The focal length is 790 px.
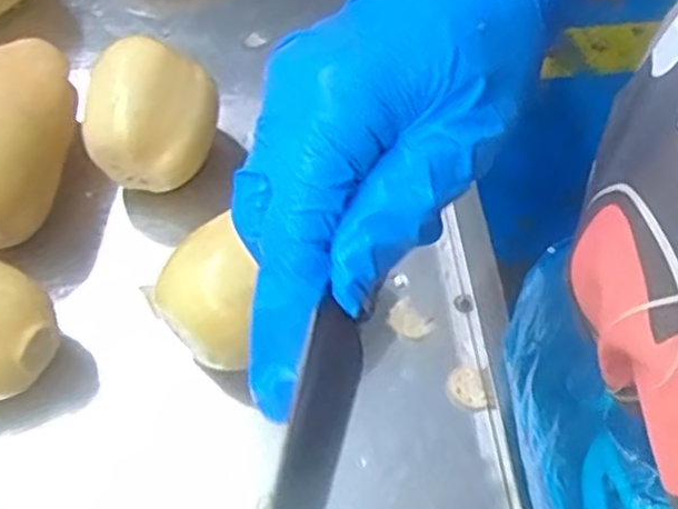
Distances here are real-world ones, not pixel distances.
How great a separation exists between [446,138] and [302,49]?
5.1 centimetres

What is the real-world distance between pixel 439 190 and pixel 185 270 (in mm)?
213

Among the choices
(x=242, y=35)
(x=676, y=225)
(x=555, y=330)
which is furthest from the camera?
(x=242, y=35)

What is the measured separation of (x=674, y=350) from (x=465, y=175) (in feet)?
0.245

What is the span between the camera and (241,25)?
0.593 meters

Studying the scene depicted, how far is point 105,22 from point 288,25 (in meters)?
0.128

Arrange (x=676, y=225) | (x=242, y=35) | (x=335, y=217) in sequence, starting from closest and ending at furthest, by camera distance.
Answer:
(x=676, y=225) → (x=335, y=217) → (x=242, y=35)

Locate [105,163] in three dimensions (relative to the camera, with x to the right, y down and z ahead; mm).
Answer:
(-133, -51, 476)

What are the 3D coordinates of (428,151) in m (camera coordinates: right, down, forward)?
(0.025, -0.028, 0.219)

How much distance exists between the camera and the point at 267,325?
0.226m

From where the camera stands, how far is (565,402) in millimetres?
324

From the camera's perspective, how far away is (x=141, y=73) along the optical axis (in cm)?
45.5

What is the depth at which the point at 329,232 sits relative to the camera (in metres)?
0.218

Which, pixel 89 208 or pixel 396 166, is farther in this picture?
pixel 89 208

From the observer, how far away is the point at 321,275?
0.218 metres

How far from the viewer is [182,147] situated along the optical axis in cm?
47.4

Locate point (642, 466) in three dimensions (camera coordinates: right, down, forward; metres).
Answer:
(0.113, 0.079, 0.280)

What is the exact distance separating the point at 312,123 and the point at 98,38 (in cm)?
41.4

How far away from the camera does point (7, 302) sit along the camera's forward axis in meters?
0.406

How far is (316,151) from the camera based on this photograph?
21.6cm

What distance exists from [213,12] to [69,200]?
0.638 feet

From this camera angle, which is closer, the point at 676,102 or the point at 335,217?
the point at 676,102

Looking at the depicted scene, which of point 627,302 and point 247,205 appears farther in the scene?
point 247,205
